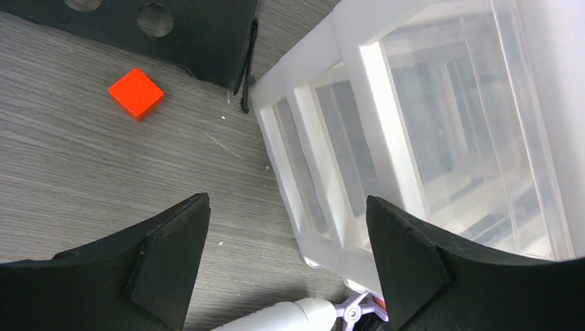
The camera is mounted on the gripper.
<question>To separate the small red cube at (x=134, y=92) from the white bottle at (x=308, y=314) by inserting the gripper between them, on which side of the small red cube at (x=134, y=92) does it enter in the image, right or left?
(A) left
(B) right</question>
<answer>B</answer>
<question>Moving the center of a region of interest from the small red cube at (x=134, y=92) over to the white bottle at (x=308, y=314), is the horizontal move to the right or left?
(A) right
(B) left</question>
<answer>A</answer>
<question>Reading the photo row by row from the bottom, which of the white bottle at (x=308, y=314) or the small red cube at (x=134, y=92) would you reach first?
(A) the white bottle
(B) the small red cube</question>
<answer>A</answer>
